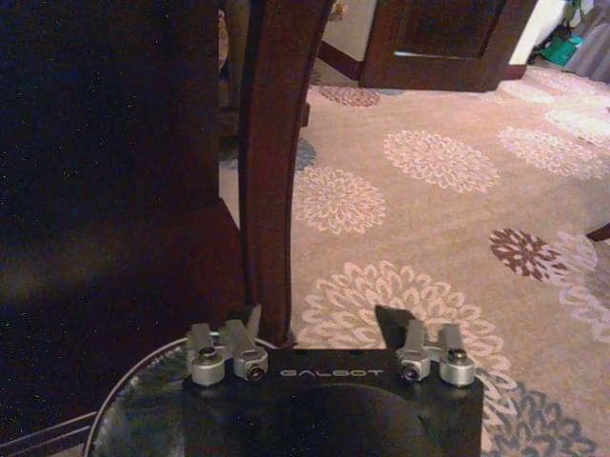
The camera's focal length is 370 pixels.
Operator: What's the range from the camera to the spot at (594, 191)? A rough figure will do.
Robot: approximately 4 feet
Operator: How far into the scene is the spot at (474, 87), counting from the camera? A rough figure will do.
Robot: approximately 7 feet
Operator: depth from camera for the spot at (556, 387)
A rough figure will do.
Robot: approximately 2 feet
Operator: For this photo, is the spot at (443, 90) or the spot at (344, 229) closer to the camera?
Robot: the spot at (344, 229)
